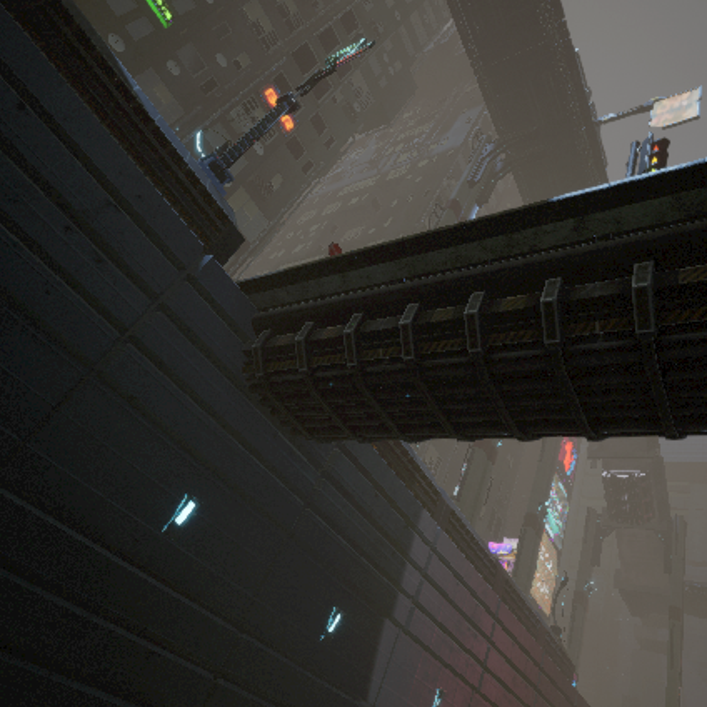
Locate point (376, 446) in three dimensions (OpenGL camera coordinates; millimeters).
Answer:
(811, -3040, -17325)

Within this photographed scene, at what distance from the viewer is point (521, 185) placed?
3701cm

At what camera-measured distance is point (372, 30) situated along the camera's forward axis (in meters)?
35.4

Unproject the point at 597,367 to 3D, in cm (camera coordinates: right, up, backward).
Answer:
(381, -22, -786)

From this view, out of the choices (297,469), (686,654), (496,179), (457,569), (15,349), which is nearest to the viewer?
(15,349)

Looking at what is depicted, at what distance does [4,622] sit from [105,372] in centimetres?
421

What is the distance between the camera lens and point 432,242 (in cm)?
984

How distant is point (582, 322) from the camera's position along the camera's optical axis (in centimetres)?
772

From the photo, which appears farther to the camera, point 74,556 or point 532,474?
point 532,474

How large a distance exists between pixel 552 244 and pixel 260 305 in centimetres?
732

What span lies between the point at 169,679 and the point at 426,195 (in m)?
36.1

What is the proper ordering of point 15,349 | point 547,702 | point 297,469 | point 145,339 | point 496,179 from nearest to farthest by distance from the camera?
point 15,349 < point 145,339 < point 297,469 < point 547,702 < point 496,179

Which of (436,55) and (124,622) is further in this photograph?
(436,55)

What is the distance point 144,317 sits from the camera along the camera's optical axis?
1139 centimetres

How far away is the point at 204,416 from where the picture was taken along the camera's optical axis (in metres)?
11.8

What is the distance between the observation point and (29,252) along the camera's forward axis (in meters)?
9.73

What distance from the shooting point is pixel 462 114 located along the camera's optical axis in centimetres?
4959

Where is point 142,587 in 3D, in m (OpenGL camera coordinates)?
(-3.88, -4.42, -10.41)

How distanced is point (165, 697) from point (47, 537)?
399 centimetres

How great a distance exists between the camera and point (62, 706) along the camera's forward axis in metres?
9.21

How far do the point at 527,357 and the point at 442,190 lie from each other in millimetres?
35142

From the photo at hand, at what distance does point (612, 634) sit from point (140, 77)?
77.7 meters

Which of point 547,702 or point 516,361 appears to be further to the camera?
point 547,702
